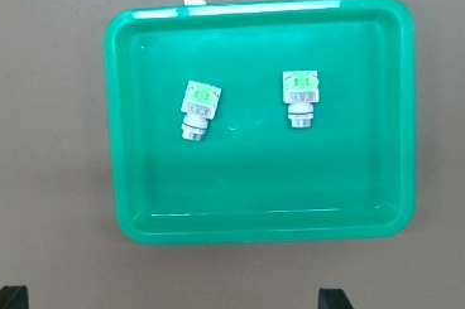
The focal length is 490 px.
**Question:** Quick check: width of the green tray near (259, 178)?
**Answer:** 12.9 inches

